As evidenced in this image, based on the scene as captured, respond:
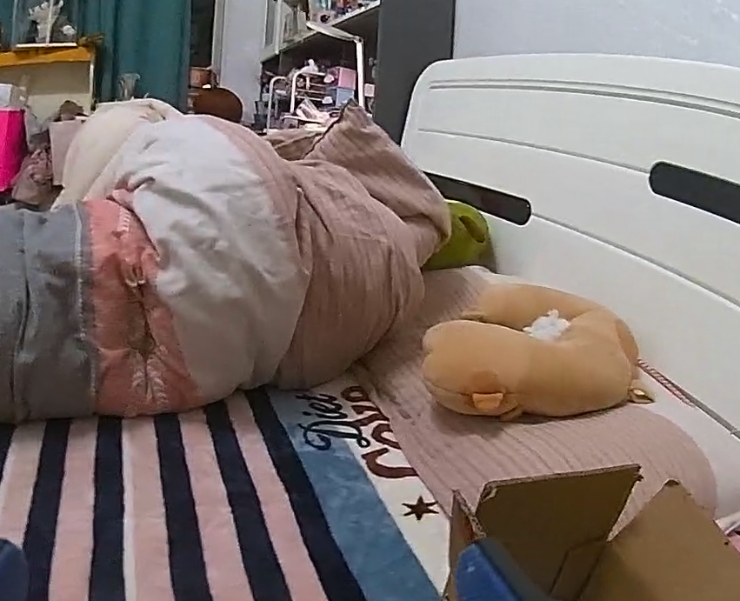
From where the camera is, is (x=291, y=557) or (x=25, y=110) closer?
(x=291, y=557)

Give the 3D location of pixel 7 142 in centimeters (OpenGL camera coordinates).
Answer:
(-163.8, 83.6, -202.3)

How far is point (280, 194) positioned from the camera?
0.600m

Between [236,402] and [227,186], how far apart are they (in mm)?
292

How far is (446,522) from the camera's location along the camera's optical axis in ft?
1.683

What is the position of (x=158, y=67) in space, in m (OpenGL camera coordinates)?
(-1.025, 1.277, -2.472)

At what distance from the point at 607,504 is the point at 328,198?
480mm

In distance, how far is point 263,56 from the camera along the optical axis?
8.918ft

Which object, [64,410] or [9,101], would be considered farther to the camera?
[9,101]

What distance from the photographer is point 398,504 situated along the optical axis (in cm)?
53.1

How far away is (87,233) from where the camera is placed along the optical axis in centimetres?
56.4

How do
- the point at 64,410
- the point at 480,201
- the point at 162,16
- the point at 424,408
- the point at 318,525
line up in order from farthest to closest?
the point at 162,16 > the point at 480,201 > the point at 424,408 > the point at 64,410 > the point at 318,525

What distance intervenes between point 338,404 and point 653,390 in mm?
451

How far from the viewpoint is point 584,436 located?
1.733 ft

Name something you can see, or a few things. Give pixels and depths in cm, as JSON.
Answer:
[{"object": "tan plush pillow", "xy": [532, 354], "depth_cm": 59.1}, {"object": "rolled striped duvet", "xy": [36, 332], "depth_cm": 49.8}, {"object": "white headboard", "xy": [680, 237], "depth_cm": 73.6}]

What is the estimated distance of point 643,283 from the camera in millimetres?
797

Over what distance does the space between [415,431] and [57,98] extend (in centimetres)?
261.9

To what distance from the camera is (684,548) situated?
0.296m
